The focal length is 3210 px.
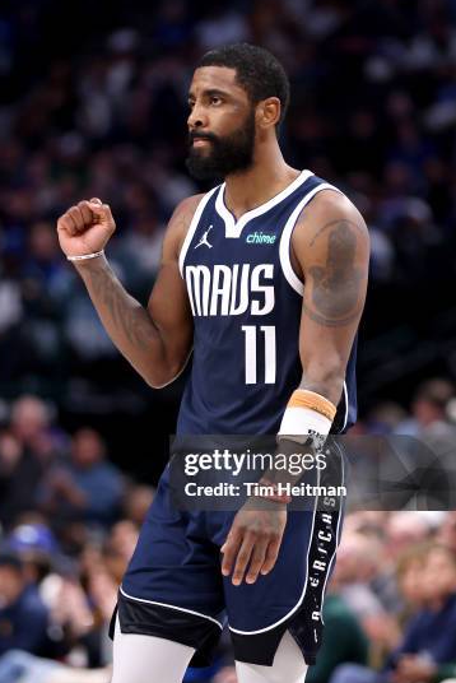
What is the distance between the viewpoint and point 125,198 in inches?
1102

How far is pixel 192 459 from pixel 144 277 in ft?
52.1

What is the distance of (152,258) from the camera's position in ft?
86.1

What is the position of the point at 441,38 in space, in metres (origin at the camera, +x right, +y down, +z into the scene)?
(1.99, -2.83, 29.95)

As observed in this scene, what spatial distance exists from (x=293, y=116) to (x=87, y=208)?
783 inches

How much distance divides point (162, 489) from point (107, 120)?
72.1ft

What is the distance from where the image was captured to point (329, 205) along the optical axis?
943 cm

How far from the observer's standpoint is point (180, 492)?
31.4ft

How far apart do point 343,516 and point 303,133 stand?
754 inches

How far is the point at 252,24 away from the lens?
1236 inches

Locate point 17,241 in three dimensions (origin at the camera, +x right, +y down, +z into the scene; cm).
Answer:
(-182, -87, 2777)

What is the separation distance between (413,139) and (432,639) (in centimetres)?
1336

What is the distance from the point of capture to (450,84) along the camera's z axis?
2911 cm

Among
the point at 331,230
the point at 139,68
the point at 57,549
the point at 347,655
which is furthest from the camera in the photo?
the point at 139,68

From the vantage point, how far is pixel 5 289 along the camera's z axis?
25751 mm

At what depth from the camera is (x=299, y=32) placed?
103 feet

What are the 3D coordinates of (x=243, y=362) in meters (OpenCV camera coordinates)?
(0.05, 0.06, 9.54)

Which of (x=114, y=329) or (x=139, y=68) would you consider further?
(x=139, y=68)

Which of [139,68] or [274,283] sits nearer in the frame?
[274,283]

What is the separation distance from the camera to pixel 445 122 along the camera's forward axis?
94.1 feet

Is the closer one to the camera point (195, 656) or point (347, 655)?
point (195, 656)

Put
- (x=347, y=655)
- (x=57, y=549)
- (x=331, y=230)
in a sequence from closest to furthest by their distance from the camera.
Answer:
(x=331, y=230), (x=347, y=655), (x=57, y=549)

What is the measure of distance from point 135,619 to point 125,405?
16.2 metres
